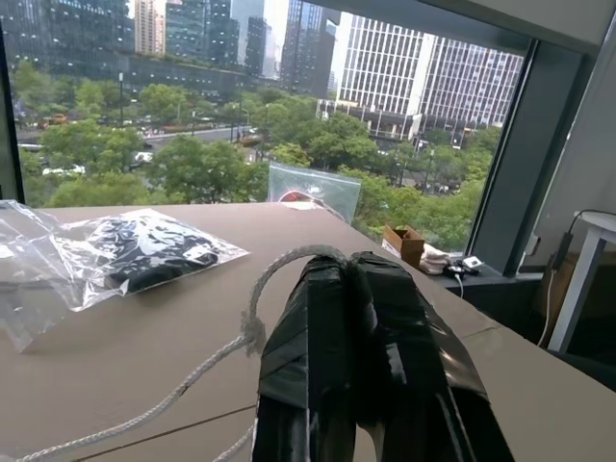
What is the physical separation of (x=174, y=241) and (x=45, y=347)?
7.41 inches

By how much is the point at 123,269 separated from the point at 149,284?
2.9cm

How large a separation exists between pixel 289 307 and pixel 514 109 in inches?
55.12

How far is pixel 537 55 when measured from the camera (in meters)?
1.13

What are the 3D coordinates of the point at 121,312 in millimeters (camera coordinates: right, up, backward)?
(-165, -74, -349)

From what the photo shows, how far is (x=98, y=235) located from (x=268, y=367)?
1.421 feet

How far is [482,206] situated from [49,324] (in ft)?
4.23

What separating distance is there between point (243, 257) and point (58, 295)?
21.2 centimetres

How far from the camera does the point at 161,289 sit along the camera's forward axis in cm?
39.7

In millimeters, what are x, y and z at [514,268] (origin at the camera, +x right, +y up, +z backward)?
(687, -118, -1229)

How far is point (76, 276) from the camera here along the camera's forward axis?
354 millimetres

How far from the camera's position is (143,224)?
1.589 ft

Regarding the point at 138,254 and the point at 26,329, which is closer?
the point at 26,329

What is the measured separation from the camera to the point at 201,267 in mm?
439

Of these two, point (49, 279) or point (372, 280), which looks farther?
point (49, 279)

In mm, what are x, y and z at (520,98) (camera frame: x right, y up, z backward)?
(677, 413, -1175)

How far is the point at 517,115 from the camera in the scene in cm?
118.7

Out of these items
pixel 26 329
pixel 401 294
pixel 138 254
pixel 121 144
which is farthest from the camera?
pixel 121 144

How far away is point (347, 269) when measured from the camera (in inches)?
3.45

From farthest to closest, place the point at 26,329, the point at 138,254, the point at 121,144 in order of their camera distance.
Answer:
the point at 121,144, the point at 138,254, the point at 26,329

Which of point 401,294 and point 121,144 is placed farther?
point 121,144

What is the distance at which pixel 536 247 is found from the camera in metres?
1.24

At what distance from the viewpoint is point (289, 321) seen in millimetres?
69
